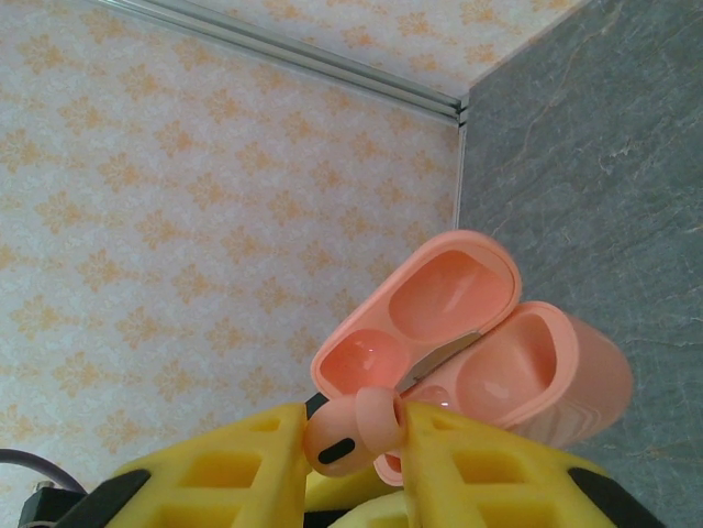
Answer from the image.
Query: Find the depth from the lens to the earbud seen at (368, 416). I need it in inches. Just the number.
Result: 3.2
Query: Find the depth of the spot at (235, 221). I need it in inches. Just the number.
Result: 26.6
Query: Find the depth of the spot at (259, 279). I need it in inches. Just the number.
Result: 26.8
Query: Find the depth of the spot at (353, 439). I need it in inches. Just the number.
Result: 3.3
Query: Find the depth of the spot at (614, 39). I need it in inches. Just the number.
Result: 19.5
